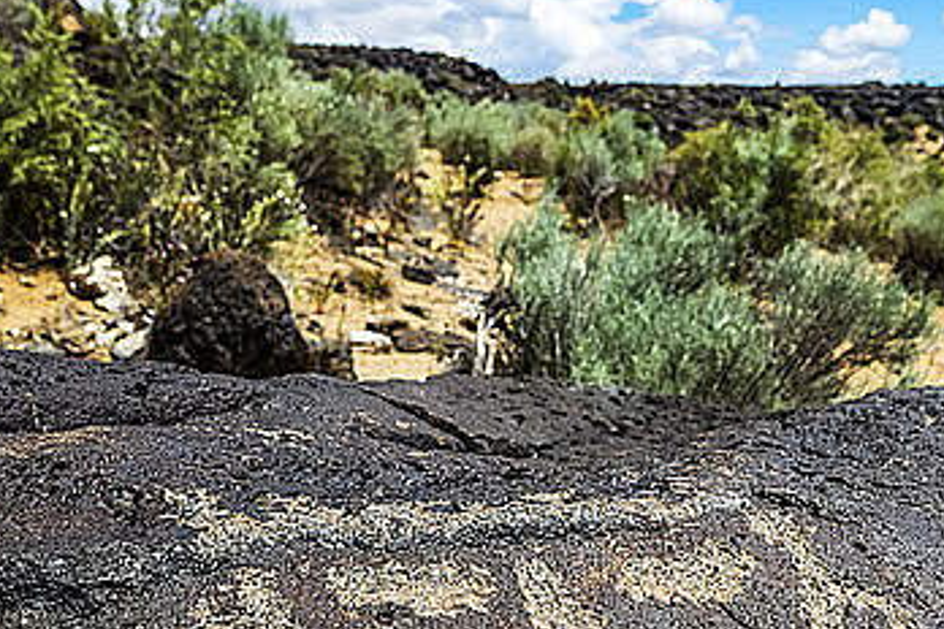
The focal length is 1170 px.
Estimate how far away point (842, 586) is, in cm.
143.1
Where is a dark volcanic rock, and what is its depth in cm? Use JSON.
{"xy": [231, 321], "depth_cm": 295.5}
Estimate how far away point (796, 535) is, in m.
1.484
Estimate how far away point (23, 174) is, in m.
3.908
